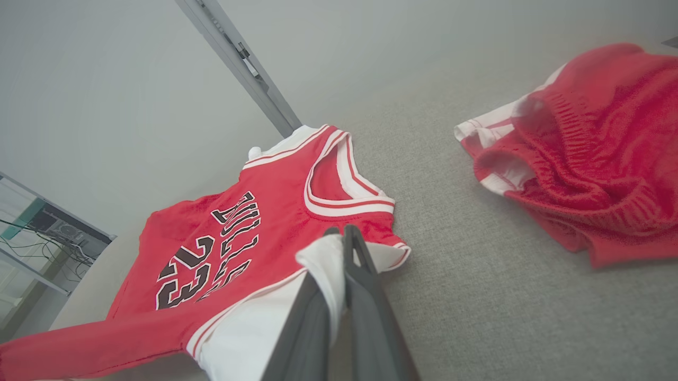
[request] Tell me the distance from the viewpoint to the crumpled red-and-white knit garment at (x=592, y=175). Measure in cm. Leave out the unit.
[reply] 14.6
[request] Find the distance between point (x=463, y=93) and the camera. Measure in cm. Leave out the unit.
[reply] 29.6
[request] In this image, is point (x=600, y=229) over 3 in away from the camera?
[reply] yes
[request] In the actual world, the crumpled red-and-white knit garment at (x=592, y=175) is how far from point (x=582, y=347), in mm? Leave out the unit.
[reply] 95
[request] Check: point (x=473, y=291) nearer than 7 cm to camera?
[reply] no
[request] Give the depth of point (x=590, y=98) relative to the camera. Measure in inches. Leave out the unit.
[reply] 6.3
